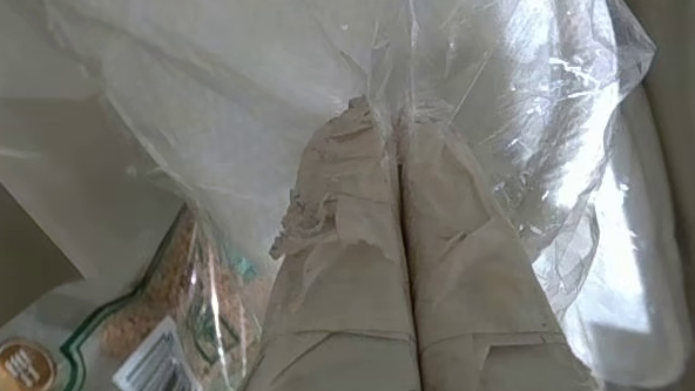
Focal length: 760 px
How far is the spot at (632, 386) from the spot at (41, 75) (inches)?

12.6 in.

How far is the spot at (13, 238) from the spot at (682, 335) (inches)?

12.3 in.

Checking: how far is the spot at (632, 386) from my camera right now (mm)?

393 mm.

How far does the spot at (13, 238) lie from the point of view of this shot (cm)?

31.2 cm.

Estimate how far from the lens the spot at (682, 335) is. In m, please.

0.372 m.

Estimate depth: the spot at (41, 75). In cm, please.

30.1 cm.

